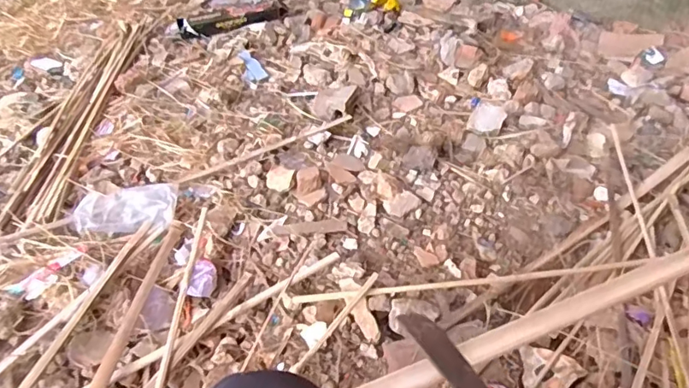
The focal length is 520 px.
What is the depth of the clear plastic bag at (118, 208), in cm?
112.9
